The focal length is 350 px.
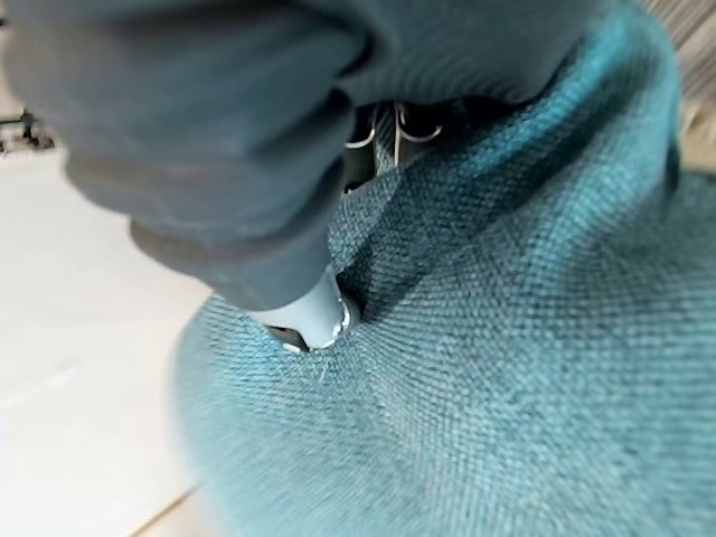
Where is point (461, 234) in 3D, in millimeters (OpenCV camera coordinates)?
(35, -15, 102)

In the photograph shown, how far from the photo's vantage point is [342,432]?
14.2cm

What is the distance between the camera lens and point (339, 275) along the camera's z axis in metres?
0.112

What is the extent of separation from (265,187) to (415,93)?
40mm

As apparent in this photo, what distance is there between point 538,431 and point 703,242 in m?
0.055

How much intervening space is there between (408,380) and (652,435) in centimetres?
5.9

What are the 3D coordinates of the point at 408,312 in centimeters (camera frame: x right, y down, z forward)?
(2.0, 0.8, 10.7)

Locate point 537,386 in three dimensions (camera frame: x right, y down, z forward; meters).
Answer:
(0.049, 0.025, 0.088)

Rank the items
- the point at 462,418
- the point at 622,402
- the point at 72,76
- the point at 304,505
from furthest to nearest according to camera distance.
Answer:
the point at 304,505 > the point at 462,418 > the point at 622,402 > the point at 72,76

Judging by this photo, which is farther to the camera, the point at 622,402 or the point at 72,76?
the point at 622,402

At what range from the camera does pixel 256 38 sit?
0.182 ft

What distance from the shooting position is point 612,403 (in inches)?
3.15

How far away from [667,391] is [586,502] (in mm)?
35

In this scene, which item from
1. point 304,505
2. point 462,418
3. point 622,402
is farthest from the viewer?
point 304,505

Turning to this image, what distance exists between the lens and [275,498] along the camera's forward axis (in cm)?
14.1

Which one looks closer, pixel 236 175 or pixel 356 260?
pixel 236 175

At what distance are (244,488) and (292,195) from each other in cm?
13.0

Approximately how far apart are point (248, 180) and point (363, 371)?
7.8cm

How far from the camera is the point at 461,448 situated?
0.385 feet

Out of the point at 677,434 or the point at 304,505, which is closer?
the point at 677,434

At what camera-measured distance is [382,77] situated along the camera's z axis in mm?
72

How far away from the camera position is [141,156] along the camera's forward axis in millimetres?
63

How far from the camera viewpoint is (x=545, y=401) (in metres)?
0.088
